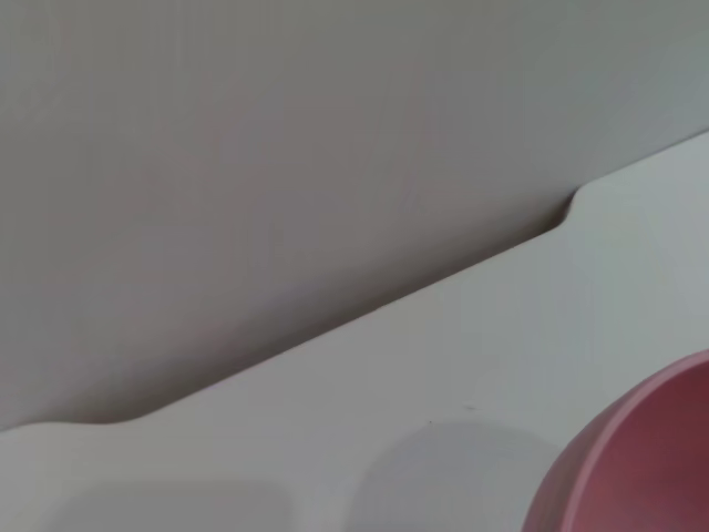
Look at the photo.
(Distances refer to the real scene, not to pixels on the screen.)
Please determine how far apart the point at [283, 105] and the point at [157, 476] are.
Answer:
~18 cm
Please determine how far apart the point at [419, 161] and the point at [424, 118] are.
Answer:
~3 cm
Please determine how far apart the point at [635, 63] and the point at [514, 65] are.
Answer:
~12 cm
